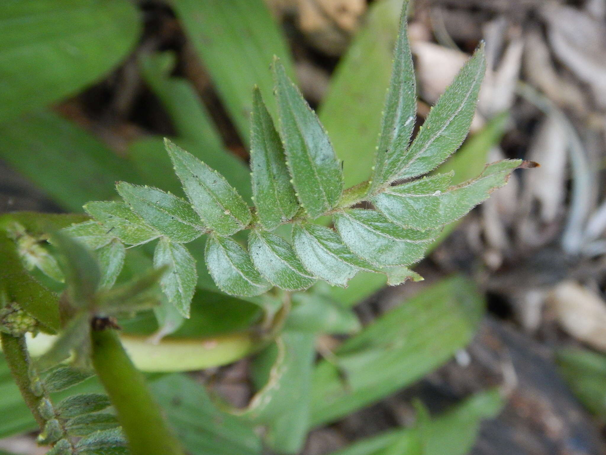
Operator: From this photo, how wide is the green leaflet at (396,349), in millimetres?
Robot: around 18 mm
